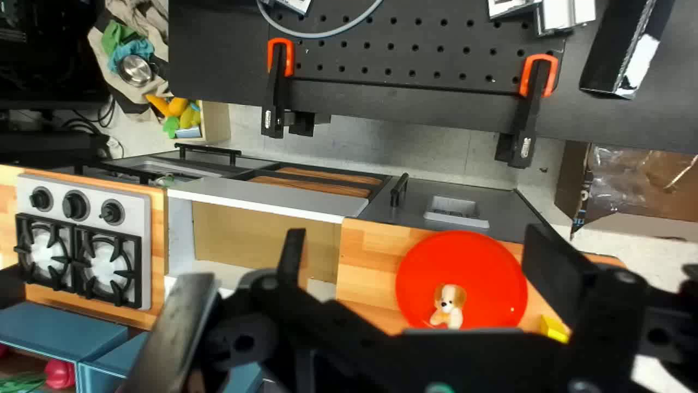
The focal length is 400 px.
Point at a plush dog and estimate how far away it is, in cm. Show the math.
Pixel: (449, 293)
Edges: (434, 303), (462, 308)
Size in pixels = sqrt((462 - 434)^2 + (308 - 303)^2) = 28 px
Actual size ≈ 4.0 cm
Depth = focal length * actual size / size in pixels = 400 * 4.0 / 28 = 57.1 cm
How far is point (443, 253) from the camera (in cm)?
59.4
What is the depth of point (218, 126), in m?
1.365
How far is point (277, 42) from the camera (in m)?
0.610
